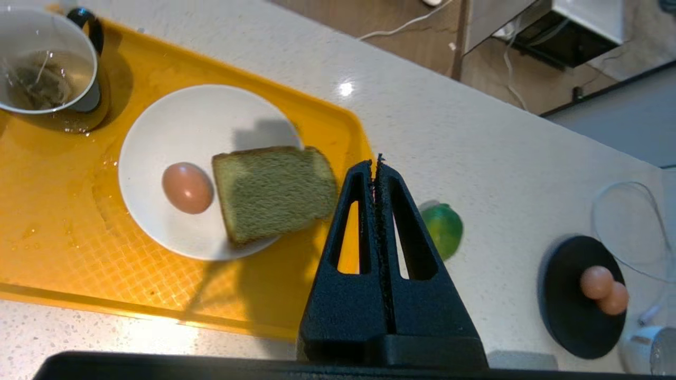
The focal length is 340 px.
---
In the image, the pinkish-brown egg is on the right.
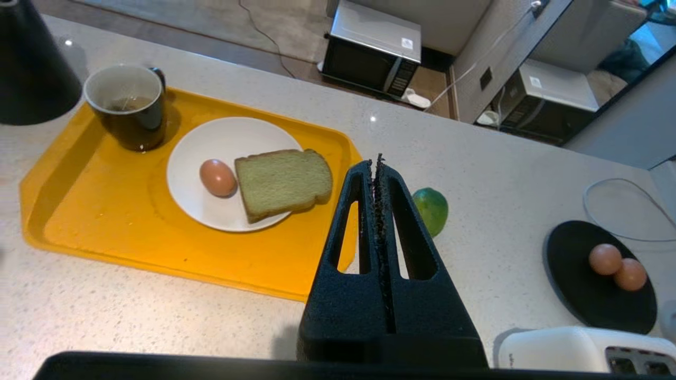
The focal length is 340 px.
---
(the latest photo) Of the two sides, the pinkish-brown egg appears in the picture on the left.
